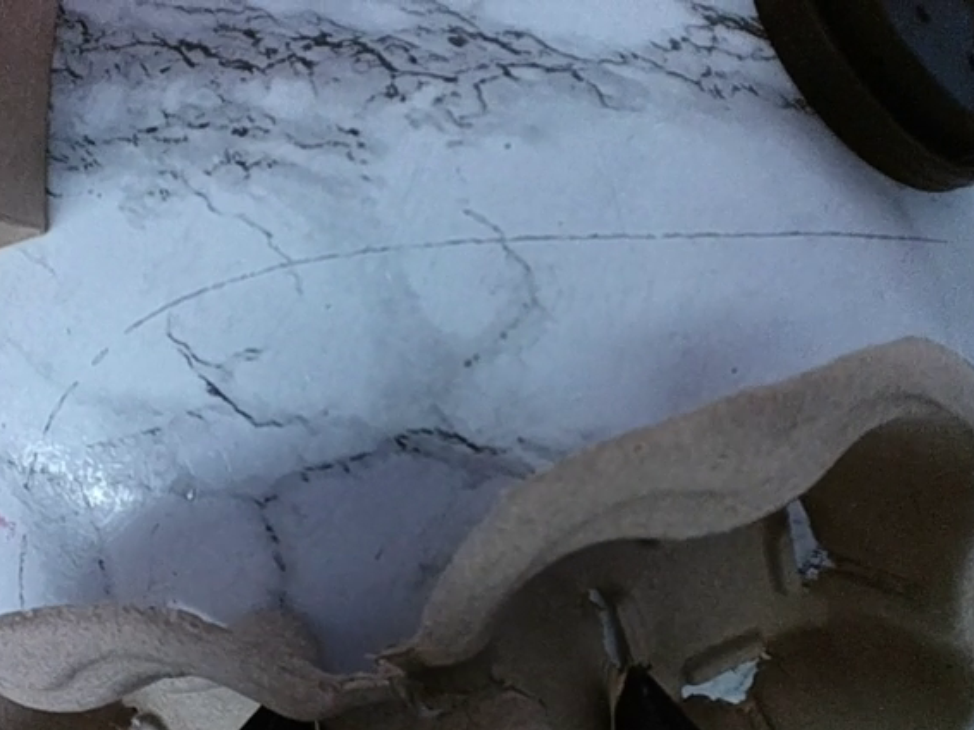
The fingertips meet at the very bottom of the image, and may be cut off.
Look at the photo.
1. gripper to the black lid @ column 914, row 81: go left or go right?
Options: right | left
right
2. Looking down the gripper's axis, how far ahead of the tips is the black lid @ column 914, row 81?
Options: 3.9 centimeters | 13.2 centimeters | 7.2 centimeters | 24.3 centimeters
3.9 centimeters
